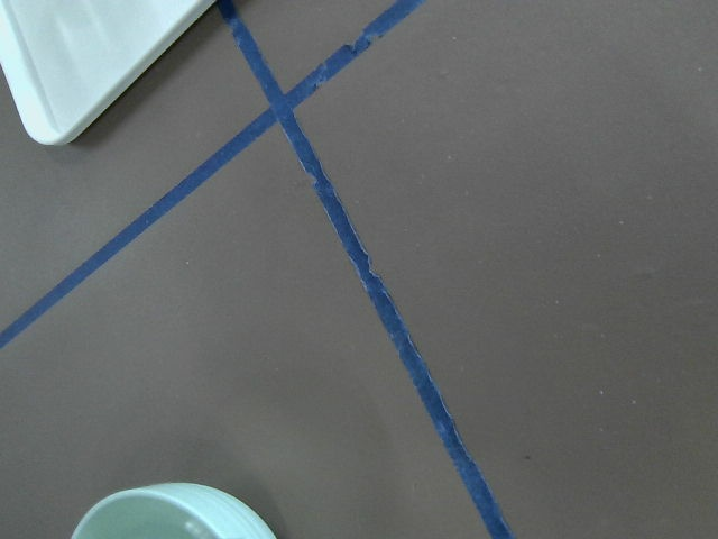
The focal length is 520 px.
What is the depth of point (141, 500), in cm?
25.4
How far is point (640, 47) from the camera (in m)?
0.214
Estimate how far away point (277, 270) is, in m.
0.285
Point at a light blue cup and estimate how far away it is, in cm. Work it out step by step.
Pixel: (205, 513)
Edge pixels: (90, 510), (251, 510)
Size in the image = 251 - 90 = 161 px
Real size ≈ 8.0 cm
Distance from the camera = focal length × real size / size in the image = 520 × 8.0 / 161 = 25.8 cm
